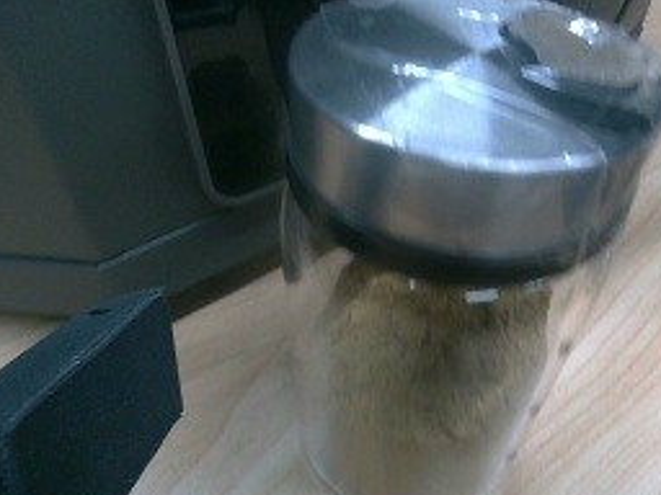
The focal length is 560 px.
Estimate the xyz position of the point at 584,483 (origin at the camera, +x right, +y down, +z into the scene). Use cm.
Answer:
(6.4, 5.9, 13.1)

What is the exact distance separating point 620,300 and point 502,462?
0.256ft

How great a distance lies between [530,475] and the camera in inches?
5.26

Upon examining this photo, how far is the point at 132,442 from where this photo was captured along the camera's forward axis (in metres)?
0.080

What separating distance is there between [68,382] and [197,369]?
0.096 meters

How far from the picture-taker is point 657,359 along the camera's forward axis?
0.157m

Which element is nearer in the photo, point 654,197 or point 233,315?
point 233,315

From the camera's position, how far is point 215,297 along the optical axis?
7.04 inches

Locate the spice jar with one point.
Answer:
[450, 259]

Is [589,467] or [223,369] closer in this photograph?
[589,467]

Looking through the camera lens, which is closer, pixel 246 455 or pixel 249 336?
pixel 246 455

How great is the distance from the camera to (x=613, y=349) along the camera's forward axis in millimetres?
160

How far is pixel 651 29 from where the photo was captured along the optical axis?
33.7 cm

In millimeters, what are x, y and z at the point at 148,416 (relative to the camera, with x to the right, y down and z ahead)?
(-26, 25, 84)

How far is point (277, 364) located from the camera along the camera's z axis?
0.160 m

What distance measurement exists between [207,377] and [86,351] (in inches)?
3.58

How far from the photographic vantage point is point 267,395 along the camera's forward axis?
153 millimetres

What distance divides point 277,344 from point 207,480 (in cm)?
4.2
